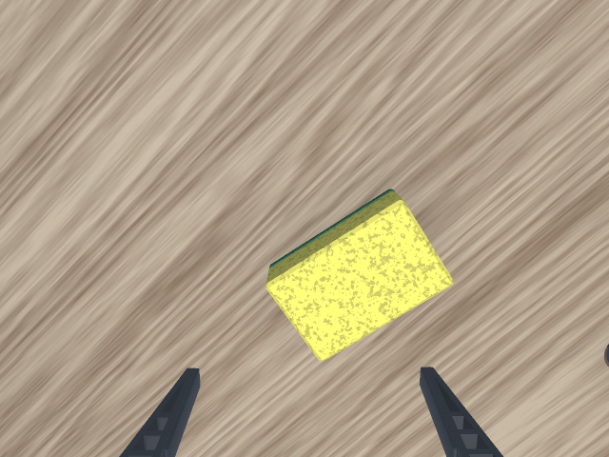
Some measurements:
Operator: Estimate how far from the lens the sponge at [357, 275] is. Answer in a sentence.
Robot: The depth is 26.2 cm.
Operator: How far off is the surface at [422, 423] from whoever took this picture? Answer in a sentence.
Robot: It's 32.4 cm away.
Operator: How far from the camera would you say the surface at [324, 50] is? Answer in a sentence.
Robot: It's about 26.3 cm away.
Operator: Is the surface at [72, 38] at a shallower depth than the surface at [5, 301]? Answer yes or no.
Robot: Yes
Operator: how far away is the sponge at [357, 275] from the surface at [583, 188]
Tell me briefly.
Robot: roughly 14.2 cm
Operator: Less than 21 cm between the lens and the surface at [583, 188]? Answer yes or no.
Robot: No
